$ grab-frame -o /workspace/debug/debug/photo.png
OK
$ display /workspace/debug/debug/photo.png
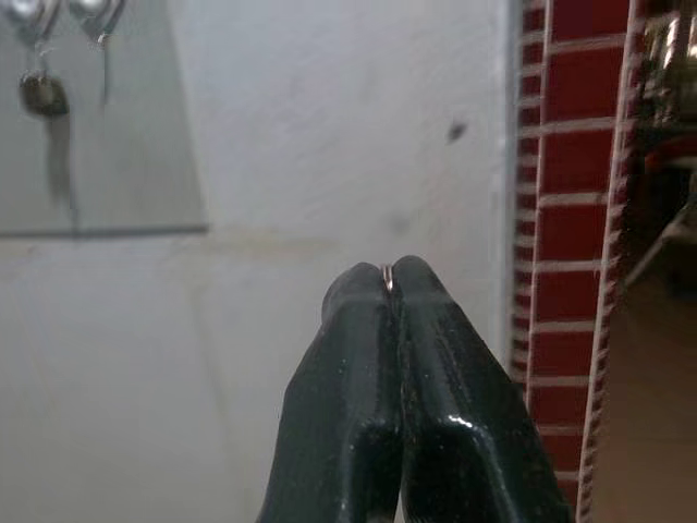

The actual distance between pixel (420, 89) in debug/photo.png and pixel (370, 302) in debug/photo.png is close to 0.30 m.
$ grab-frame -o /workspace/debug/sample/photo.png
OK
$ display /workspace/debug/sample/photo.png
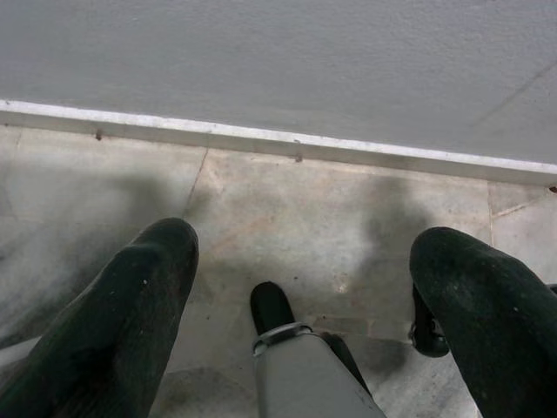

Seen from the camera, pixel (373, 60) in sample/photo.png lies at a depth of 0.33 m.
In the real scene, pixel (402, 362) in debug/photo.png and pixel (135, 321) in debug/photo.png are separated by 0.47 m, point to point.
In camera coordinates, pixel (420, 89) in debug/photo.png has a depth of 0.34 m.
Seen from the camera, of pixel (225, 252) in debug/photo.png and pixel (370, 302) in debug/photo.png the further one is pixel (225, 252) in debug/photo.png.
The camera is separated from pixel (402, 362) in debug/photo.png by 0.07 m.
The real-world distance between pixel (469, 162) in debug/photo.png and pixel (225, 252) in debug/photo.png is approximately 0.24 m.
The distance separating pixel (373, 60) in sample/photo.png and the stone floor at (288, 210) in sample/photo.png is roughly 0.36 m.
